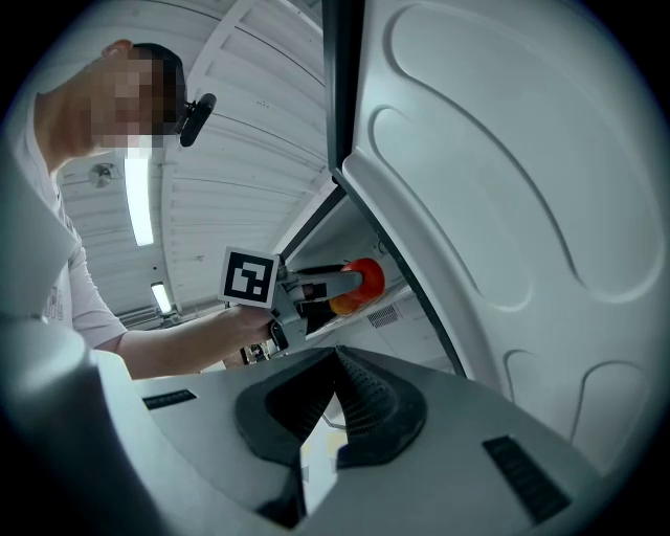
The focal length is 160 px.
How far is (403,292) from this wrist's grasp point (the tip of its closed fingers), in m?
0.136

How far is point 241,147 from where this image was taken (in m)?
1.243

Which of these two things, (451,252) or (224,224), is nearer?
(451,252)

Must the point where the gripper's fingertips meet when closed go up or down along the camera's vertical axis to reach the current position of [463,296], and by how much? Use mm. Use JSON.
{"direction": "up", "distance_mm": 33}

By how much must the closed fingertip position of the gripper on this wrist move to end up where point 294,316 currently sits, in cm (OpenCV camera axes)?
(-4.6, 0.9, 8.7)

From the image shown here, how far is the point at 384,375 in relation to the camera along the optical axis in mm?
67

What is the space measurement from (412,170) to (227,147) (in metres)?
1.925

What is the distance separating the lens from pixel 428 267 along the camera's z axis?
9.9 centimetres

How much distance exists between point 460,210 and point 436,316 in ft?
0.284

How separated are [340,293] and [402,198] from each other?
0.491 feet

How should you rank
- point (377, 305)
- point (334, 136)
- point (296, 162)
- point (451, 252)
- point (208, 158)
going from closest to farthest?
1. point (451, 252)
2. point (334, 136)
3. point (377, 305)
4. point (208, 158)
5. point (296, 162)

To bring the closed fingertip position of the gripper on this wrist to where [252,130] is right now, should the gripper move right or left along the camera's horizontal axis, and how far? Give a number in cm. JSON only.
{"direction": "left", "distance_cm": 81.0}

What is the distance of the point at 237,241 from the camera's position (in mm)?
2501

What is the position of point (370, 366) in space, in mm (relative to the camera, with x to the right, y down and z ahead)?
(18, 54, 77)

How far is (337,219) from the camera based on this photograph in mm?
250

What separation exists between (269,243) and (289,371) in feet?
11.024

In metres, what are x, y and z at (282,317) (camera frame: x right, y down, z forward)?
(-0.067, 0.062, 0.186)

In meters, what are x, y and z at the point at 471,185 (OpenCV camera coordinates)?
(0.063, -0.038, 0.055)

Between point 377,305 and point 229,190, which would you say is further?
point 229,190

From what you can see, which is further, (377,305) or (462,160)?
(377,305)

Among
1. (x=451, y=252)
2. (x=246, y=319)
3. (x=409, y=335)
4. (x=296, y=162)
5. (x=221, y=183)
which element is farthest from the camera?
(x=296, y=162)

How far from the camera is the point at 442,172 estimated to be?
0.066 metres

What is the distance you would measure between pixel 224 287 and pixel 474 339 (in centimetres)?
24.4

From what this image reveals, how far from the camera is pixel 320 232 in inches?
10.39

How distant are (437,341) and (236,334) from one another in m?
0.434

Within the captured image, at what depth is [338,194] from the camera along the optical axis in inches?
8.58

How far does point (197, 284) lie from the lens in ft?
9.021
